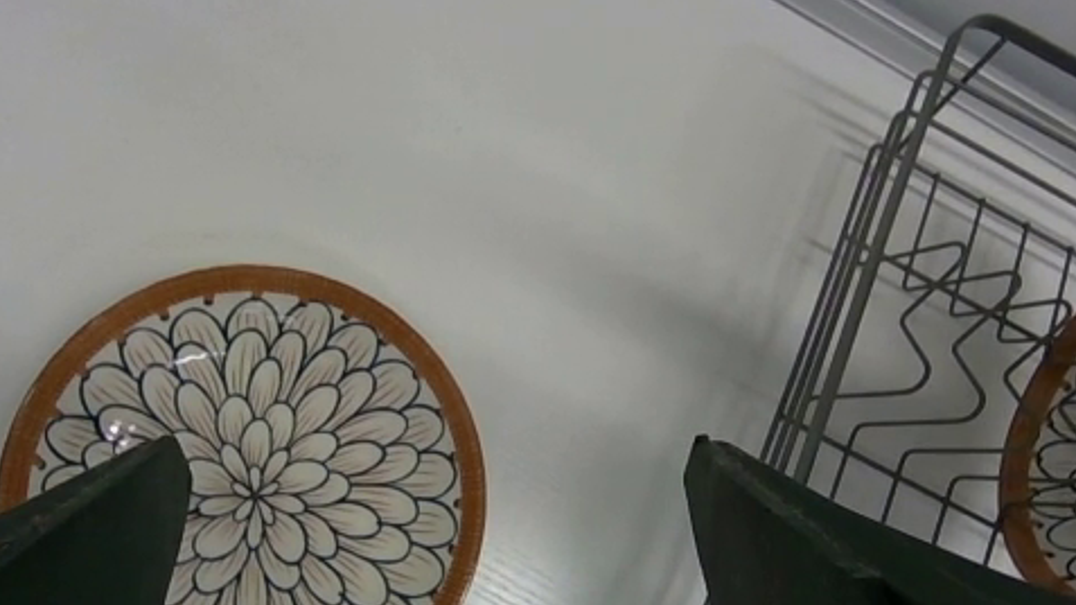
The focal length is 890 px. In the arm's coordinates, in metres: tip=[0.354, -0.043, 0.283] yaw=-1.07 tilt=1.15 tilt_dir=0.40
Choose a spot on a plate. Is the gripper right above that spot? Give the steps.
Plate: pixel (323, 430)
Where the gripper would land: (325, 547)
Offset right in the picture ≈ -0.003 m
Offset up in the picture ≈ 0.054 m
Picture right, in the arm's axes = (cos(yaw), sin(yaw)) = (cos(-1.07), sin(-1.07)) = (0.480, -0.877)
Picture up, in the arm's axes = (-sin(yaw), cos(yaw)) = (0.877, 0.480)
Move = offset right · picture right + offset up · picture up = -0.003 · (0.480, -0.877) + 0.054 · (0.877, 0.480) = (0.046, 0.029) m
Target = tip + move = (0.354, -0.043) + (0.046, 0.029) = (0.400, -0.014) m
Length of the move = √(0.046² + 0.029²) = 0.054 m
Lined up (within 0.02 m)? 0.054 ≥ 0.02, so no
